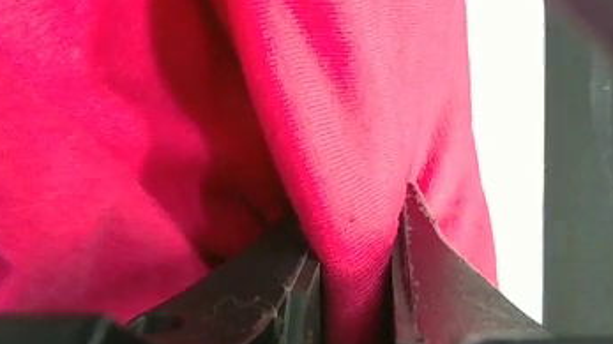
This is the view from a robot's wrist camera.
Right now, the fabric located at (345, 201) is 0.042 m from the gripper tips.
